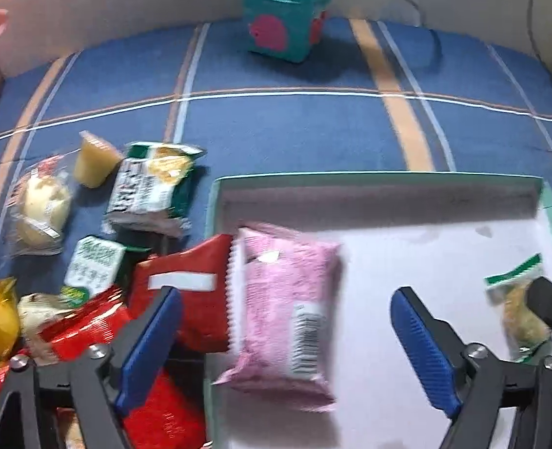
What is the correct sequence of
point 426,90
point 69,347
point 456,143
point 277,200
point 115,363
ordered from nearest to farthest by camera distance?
point 115,363, point 69,347, point 277,200, point 456,143, point 426,90

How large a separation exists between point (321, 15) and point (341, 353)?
0.980 ft

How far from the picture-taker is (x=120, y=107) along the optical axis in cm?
25.9

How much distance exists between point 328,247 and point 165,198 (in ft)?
0.361

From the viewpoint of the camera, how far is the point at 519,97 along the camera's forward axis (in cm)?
28.1

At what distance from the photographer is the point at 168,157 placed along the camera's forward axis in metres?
0.202

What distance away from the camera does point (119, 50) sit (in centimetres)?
30.7

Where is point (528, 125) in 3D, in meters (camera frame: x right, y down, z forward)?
(0.316, -0.119, 0.260)

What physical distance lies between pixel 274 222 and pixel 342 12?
12.60 inches

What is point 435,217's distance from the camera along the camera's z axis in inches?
8.21

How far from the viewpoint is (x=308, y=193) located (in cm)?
20.2

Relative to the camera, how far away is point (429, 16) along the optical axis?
12.45 inches

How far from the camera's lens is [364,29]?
31.9 cm

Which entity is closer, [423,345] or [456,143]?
[423,345]

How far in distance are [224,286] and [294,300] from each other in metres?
0.036

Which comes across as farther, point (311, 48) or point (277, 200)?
point (311, 48)

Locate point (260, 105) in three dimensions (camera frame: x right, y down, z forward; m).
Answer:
(-0.015, -0.107, 0.255)

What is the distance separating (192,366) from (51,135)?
0.276 m

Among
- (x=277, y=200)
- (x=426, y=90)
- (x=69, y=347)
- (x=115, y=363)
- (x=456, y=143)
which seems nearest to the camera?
(x=115, y=363)

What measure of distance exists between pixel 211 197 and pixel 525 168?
0.311m

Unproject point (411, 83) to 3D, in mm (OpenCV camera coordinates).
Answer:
(145, -151, 274)

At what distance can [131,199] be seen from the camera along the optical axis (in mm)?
189
